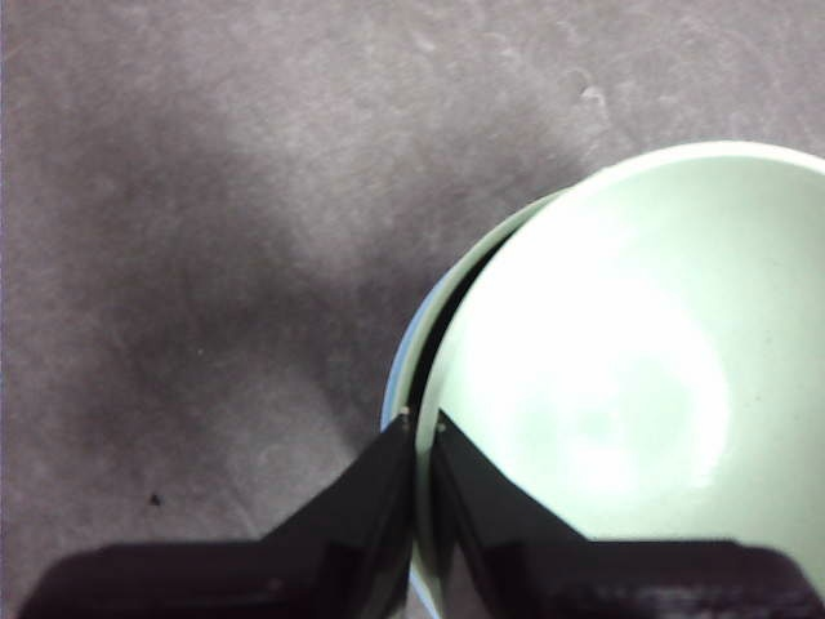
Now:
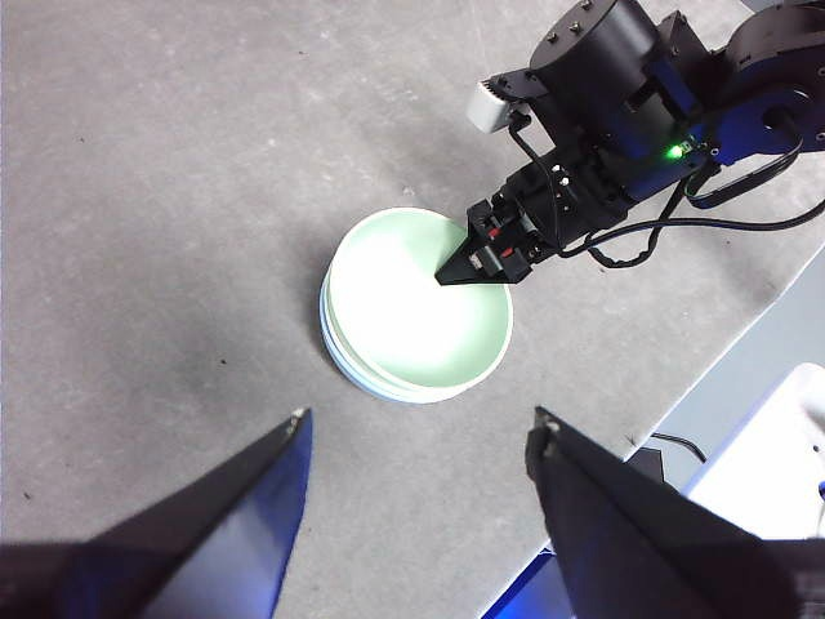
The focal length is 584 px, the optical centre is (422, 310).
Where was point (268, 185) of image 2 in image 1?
[295, 48]
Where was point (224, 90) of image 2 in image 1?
out of view
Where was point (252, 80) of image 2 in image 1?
out of view
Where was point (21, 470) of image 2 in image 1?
out of view
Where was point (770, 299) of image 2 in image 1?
out of view
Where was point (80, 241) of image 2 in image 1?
out of view
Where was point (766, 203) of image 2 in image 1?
out of view
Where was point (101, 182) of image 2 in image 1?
out of view
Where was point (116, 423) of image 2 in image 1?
out of view
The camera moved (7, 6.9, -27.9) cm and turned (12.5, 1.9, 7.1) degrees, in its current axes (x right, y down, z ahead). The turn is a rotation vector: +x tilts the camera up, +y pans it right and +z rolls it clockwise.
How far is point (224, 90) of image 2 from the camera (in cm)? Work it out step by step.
Match in image 1: out of view, so can't triangulate
Depth by eye ≈ 56.3 cm
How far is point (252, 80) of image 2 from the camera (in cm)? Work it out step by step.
Match in image 1: out of view, so can't triangulate
Depth by eye ≈ 57.7 cm
